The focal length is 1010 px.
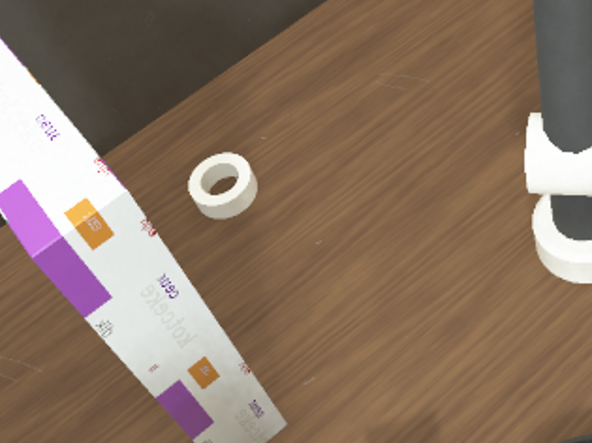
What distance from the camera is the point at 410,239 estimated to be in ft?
2.479

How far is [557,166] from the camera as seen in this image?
1.998 feet

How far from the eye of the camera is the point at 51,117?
52.5 centimetres

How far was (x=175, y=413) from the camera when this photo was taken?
0.615m

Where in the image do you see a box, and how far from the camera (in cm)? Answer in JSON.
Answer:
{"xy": [83, 228], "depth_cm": 48.2}

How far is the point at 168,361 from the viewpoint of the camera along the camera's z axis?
581 mm

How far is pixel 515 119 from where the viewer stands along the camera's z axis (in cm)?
79.1

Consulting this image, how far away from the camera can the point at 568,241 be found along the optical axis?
677mm

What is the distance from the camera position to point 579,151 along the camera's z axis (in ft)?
1.972
